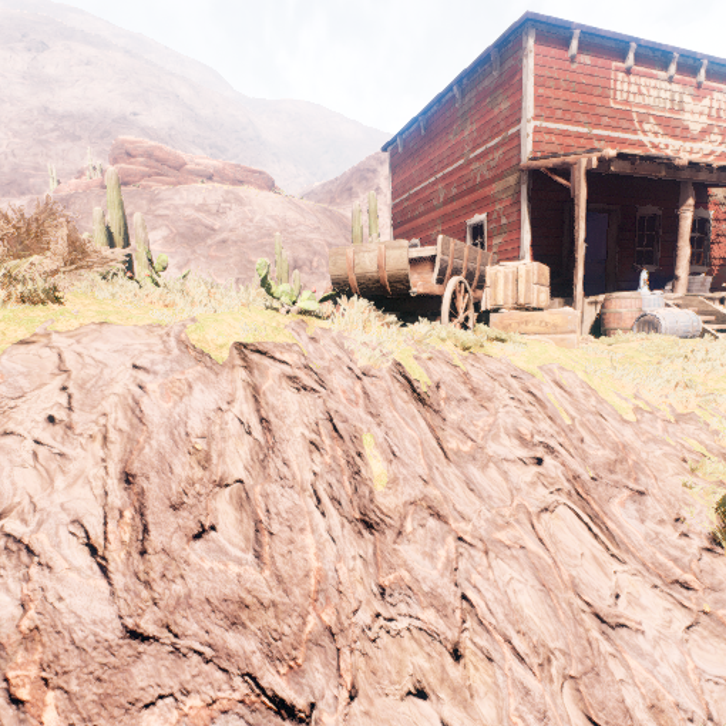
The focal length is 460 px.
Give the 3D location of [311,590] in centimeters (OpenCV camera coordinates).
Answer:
(-20, 88, 172)

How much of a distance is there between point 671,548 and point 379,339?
243cm

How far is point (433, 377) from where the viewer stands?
130 inches

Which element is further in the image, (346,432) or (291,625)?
(346,432)

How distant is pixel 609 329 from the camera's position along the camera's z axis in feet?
28.8

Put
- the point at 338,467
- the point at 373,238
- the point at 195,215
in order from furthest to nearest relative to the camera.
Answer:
1. the point at 195,215
2. the point at 373,238
3. the point at 338,467

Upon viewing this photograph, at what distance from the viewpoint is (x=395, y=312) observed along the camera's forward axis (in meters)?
6.43

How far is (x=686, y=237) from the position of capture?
10.4m

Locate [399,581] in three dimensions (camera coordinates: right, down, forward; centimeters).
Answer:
(16, 98, 198)

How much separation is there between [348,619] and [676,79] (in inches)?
623

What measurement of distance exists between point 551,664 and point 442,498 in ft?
2.91

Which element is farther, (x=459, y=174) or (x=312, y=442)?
(x=459, y=174)

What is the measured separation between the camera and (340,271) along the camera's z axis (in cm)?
606

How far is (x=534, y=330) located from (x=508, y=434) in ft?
9.72

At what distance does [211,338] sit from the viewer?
2.36 meters

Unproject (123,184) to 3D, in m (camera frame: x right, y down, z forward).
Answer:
(-22.18, -16.41, 43.66)

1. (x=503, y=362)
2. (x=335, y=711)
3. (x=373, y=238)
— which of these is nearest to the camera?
(x=335, y=711)

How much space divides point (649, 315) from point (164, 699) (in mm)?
9224

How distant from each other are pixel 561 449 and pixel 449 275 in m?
3.48

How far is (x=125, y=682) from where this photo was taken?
47.5 inches

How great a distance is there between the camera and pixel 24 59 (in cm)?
7939

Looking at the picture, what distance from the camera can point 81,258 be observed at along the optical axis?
2859 mm
